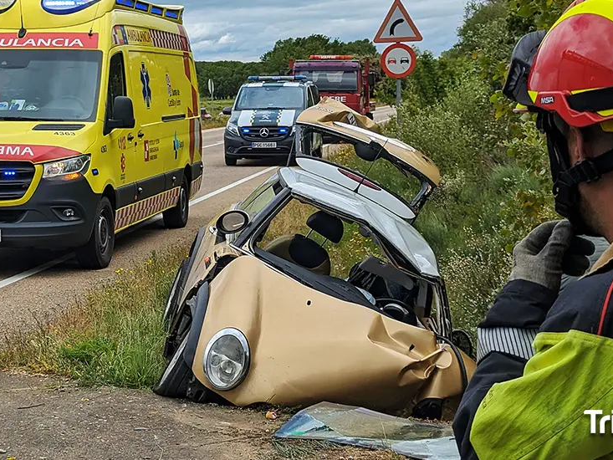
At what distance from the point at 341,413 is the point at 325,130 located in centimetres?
208

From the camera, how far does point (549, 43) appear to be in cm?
197

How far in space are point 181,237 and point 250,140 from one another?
10.4m

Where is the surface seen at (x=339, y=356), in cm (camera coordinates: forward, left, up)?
(451, -16, -61)

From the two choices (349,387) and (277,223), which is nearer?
(349,387)

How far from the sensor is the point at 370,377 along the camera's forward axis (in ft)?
14.6

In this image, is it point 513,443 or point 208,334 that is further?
point 208,334

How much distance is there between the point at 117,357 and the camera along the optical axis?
17.4 ft

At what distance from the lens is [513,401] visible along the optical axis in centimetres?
168

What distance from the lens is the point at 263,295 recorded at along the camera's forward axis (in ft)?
15.7

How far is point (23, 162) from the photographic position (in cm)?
894

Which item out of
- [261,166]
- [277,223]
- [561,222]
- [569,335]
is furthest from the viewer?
[261,166]

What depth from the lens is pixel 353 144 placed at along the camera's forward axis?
5.86 metres

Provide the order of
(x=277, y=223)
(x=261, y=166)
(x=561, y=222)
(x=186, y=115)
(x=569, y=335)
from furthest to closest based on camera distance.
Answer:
(x=261, y=166), (x=186, y=115), (x=277, y=223), (x=561, y=222), (x=569, y=335)

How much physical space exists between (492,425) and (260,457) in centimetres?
237

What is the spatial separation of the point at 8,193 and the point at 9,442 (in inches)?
207

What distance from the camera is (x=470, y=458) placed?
1802mm

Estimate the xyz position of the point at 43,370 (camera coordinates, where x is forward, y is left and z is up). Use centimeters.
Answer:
(549, 153, -82)

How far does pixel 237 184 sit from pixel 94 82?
8859mm

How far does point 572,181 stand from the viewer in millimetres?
1876

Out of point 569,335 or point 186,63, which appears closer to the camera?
point 569,335

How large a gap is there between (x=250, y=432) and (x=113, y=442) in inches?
23.9

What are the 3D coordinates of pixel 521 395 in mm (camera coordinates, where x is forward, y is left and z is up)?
(1660, -381, -293)
